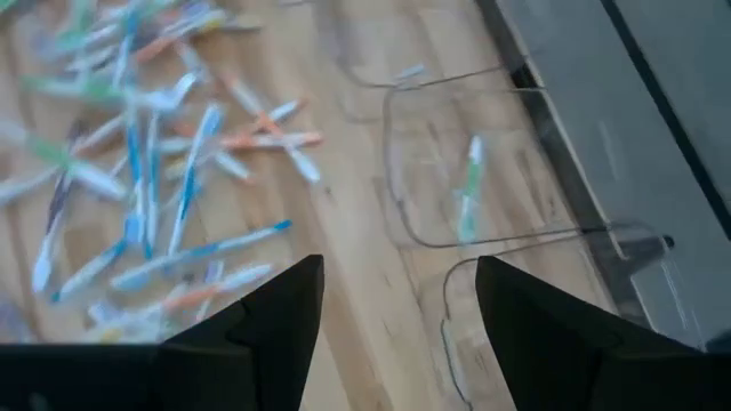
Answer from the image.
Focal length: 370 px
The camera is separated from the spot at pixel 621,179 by 18 inches.
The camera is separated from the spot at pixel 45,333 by 14 inches.
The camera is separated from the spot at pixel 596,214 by 19 inches.
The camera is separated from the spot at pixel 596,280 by 19 inches.
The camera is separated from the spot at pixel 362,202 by 18 inches.
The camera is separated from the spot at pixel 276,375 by 3 inches.
